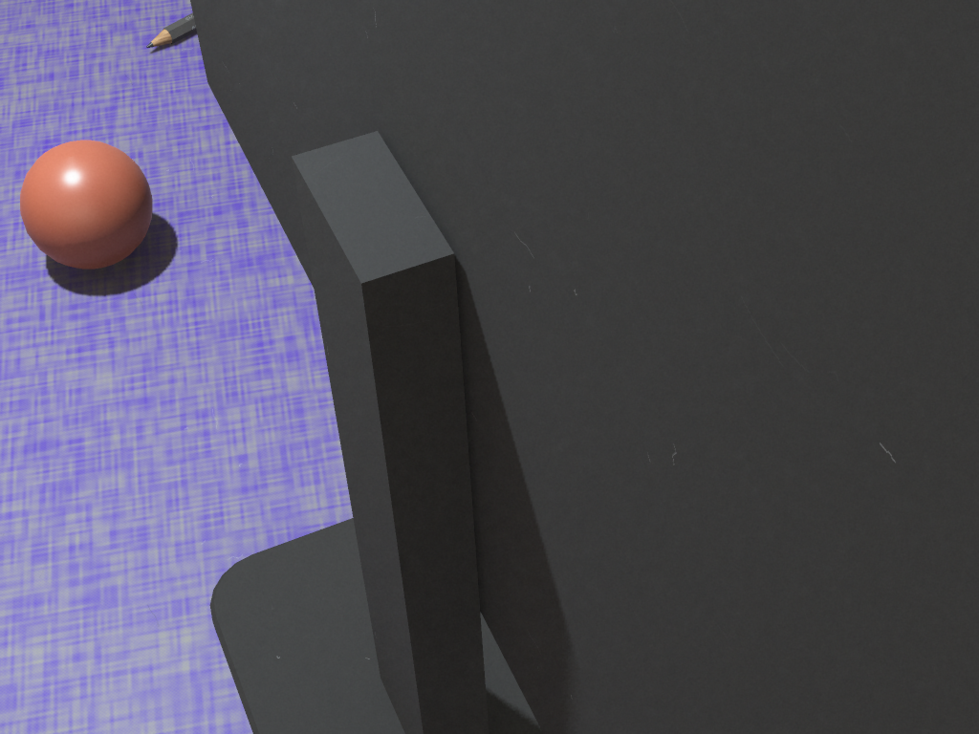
Not the pixel distance, the real one: how far is the spot at 362,623 from the ball seen at 86,205?
A: 51 cm
B: 14 cm
C: 27 cm
D: 7 cm
C

Not the pixel distance, the real one: how far is the spot at 97,719 from the spot at 44,171?
A: 15 cm
B: 29 cm
B

Not the pixel distance, the real one: how far is the spot at 408,371 from the spot at 496,667?
A: 45 cm
B: 24 cm
B

Not the pixel distance, the real one: how far is the spot at 316,535 from the spot at 51,161?
A: 13 cm
B: 25 cm
B

Camera distance of the ball seen at 86,205?
A: 74 cm
B: 39 cm
A

For this image, determine the depth of the spot at 496,667.
A: 60 cm
B: 350 cm
C: 195 cm
D: 108 cm
A

Give me the range from the camera to the spot at 316,535.
A: 36 cm
B: 116 cm
C: 20 cm
D: 65 cm
D

Nearer to camera: the spot at 44,171, or the spot at 408,371?
A: the spot at 408,371
B: the spot at 44,171
A

